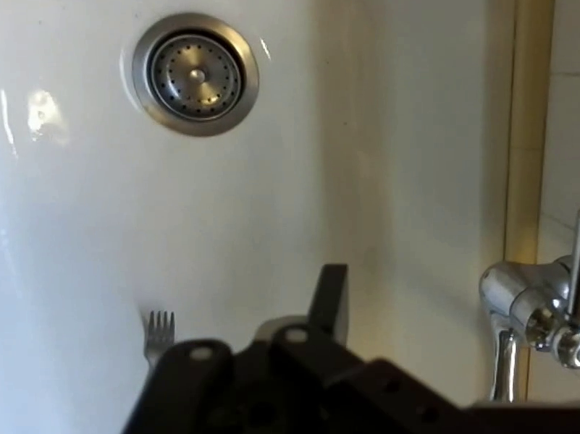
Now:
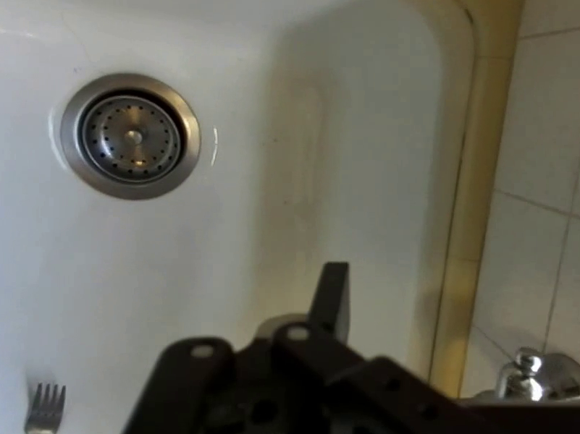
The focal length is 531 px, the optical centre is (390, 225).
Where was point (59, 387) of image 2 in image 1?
[168, 313]
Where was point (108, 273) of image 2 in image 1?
[193, 207]
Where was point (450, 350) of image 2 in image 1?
[522, 235]
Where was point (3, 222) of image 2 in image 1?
[96, 169]
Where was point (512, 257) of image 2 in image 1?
[576, 136]
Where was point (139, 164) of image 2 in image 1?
[205, 103]
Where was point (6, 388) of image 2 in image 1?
[123, 318]
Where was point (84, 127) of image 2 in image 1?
[152, 72]
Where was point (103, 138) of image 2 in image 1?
[169, 81]
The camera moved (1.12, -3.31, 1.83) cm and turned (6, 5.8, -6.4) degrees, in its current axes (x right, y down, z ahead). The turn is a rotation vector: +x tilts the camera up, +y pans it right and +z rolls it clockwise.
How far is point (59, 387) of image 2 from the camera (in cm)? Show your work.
Match in image 1: (168, 313)
Lens distortion: small
With the camera's turn undone = (168, 313) rotated by (-6, -5.8, 6.4) degrees = (84, 347)
Parallax in y = 347 - 387 = -40 px
Pixels from centre = 347 - 225 = 122 px
Depth = (focal length · move down - pixels from centre · move ahead) / parallax = (531 · (-3.31) - 122 · 1.83) / (-40) = (-1757.61 - 223.26) / (-40) = -1980.87 / (-40) = 49.5 cm
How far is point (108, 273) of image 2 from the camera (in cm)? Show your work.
Match in image 1: (193, 207)
Lens distortion: small
With the camera's turn undone = (193, 207) rotated by (-6, -5.8, 6.4) degrees = (130, 237)
Parallax in y = 237 - 273 = -36 px
Pixels from centre = 237 - 225 = 12 px
Depth = (focal length · move down - pixels from centre · move ahead) / parallax = (531 · (-3.31) - 12 · 1.83) / (-36) = (-1757.61 - 21.96) / (-36) = -1779.57 / (-36) = 49.4 cm
